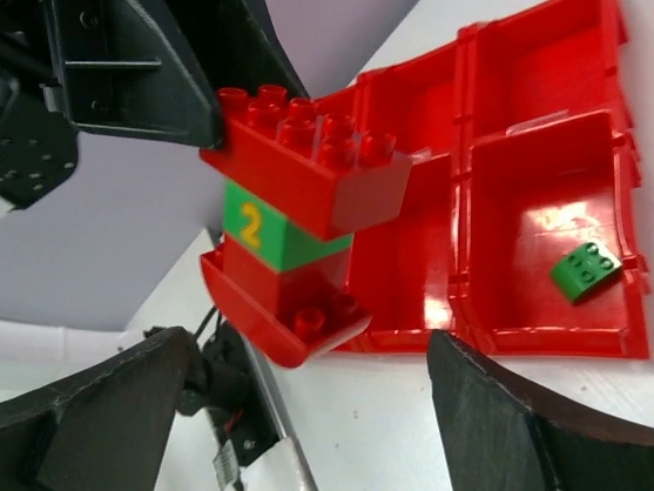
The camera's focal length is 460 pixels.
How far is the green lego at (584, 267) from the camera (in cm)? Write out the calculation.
Physical size ≈ 3.3 cm
Edges: (572, 251), (598, 286)
Apparent size = √((598 − 572)² + (286 − 251)²) = 44 px
Distance = focal length × physical size ÷ apparent size = 460 × 3.3 ÷ 44 = 34.5 cm
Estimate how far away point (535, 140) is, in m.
0.363
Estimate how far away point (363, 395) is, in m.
0.494
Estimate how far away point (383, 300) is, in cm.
48.1
